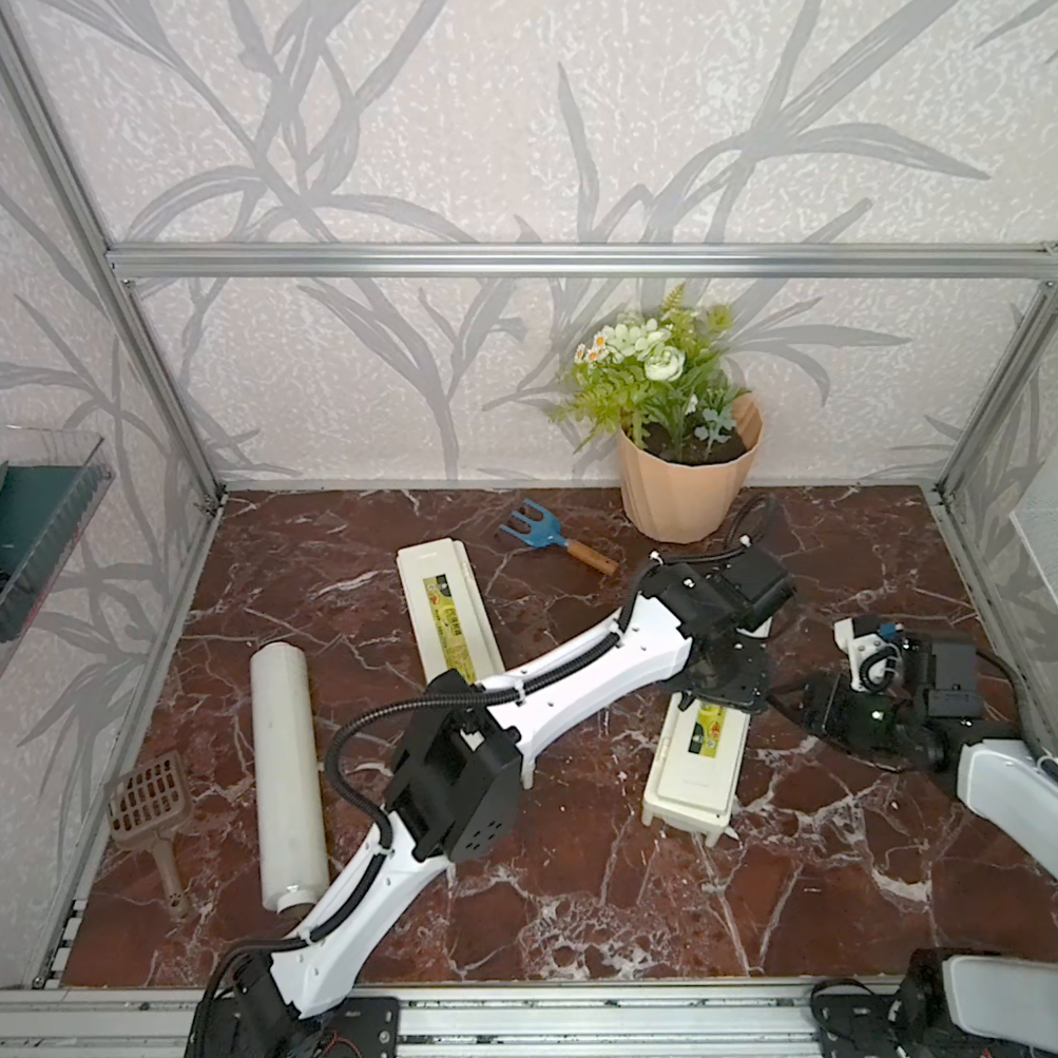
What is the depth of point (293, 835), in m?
0.84
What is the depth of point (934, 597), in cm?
109.8
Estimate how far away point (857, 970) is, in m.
0.80
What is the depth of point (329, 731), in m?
0.97
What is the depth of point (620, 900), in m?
0.84
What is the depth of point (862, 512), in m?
1.20
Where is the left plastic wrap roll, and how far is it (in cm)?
(288, 772), 88.3 cm
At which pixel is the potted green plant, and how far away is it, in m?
(689, 453), 1.111 m
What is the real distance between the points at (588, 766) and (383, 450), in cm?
59.4
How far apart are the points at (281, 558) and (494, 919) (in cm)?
59.9
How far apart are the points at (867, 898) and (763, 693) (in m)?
0.26
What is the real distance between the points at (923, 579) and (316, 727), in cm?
86.3
